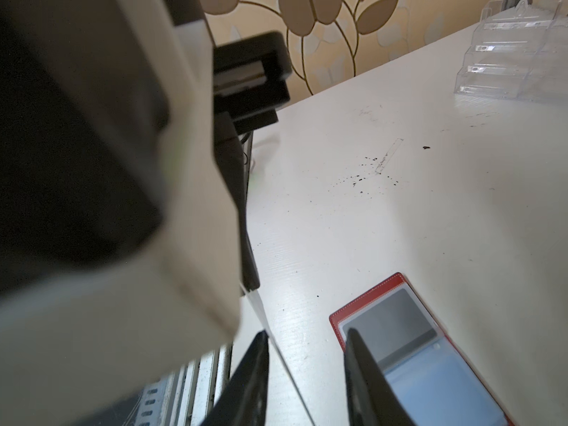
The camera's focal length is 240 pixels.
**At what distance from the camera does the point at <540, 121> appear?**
about 31.2 centimeters

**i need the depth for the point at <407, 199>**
about 33.6 centimeters

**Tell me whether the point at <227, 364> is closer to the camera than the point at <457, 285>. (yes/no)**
no

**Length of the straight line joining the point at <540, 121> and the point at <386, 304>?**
about 33.5 centimeters

